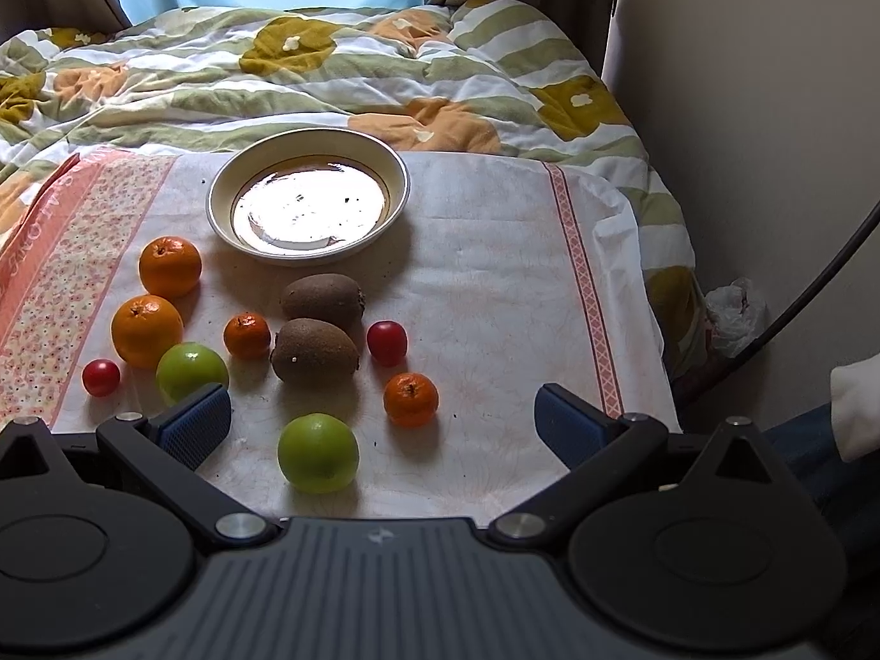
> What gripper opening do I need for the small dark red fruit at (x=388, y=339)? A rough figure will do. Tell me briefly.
1 inch wide.
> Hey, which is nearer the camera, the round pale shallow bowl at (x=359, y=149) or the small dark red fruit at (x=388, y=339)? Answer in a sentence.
It looks like the small dark red fruit is nearer.
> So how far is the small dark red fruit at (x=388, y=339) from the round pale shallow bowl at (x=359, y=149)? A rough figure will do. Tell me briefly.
Close to 10 inches.
